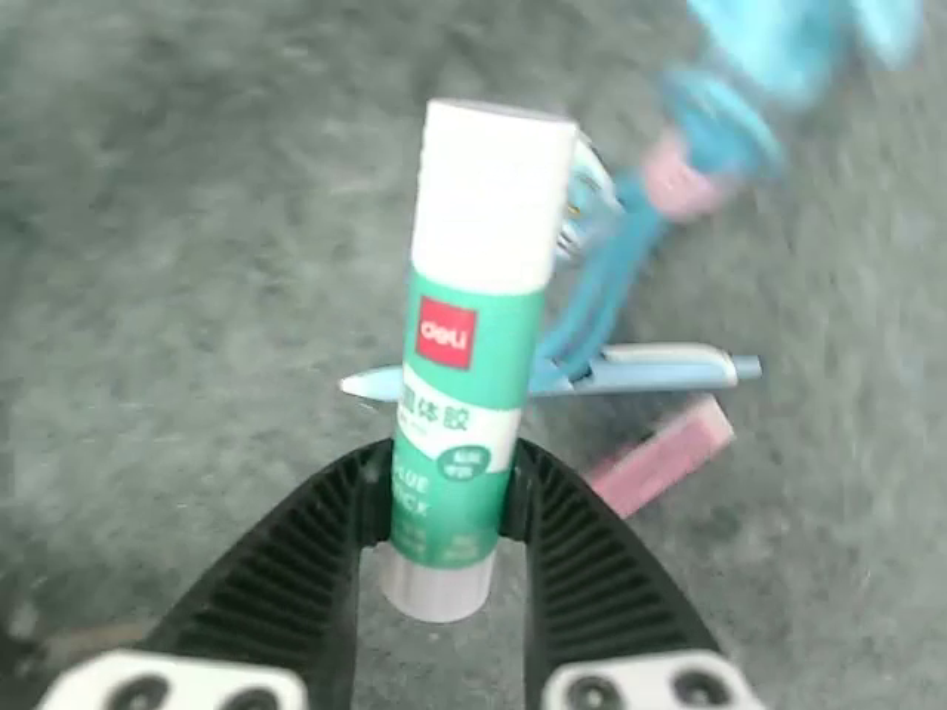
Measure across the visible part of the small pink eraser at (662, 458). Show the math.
True size ≈ 1.8 cm
Endpoints: (649, 438), (678, 481)
Apparent size = √((678 − 649)² + (481 − 438)²) = 52 px
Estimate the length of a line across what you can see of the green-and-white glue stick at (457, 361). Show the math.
True size ≈ 2.1 cm
Endpoints: (404, 353), (529, 374)
Apparent size = √((529 − 404)² + (374 − 353)²) = 127 px
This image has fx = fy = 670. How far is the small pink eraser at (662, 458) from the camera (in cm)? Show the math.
Depth = focal length × true size / apparent size = 670 × 1.8 / 52 = 23.2 cm
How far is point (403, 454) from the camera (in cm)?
11.7
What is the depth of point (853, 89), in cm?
23.4
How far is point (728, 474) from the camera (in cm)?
24.5
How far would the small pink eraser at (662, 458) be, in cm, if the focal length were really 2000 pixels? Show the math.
Depth = focal length × true size / apparent size = 2000 × 1.8 / 52 = 69.2 cm
